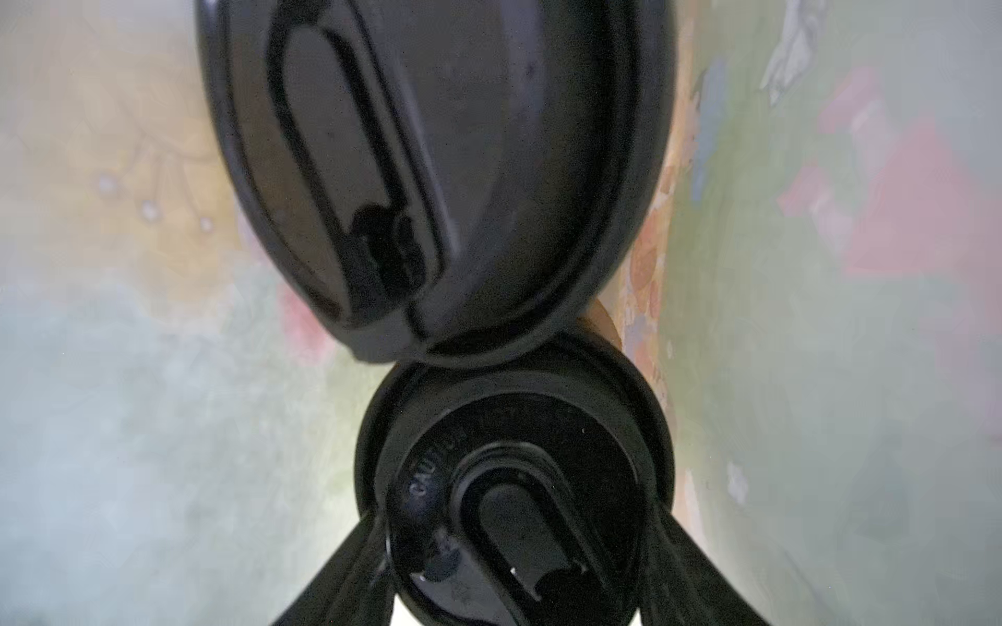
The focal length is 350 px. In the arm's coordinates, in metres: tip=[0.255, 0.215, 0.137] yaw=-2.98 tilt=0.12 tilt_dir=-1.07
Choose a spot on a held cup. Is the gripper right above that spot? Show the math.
Held cup: at (515, 433)
Spot straight below the gripper: (511, 509)
Offset right in the image ≈ 0.002 m
Offset up in the image ≈ 0.028 m
Image right, in the arm's axes = (cos(yaw), sin(yaw)) = (cos(-2.98), sin(-2.98)) = (-0.987, -0.161)
Image up, in the arm's axes = (-sin(yaw), cos(yaw)) = (0.161, -0.987)
Move = offset right × image right + offset up × image up = 0.002 × (-0.987, -0.161) + 0.028 × (0.161, -0.987) = (0.003, -0.028) m
Target = tip + move = (0.255, 0.215) + (0.003, -0.028) = (0.258, 0.187) m
Length of the move = √(0.003² + (-0.028)²) = 0.028 m
Lined up (within 0.02 m)? 0.028 ≥ 0.02, so no
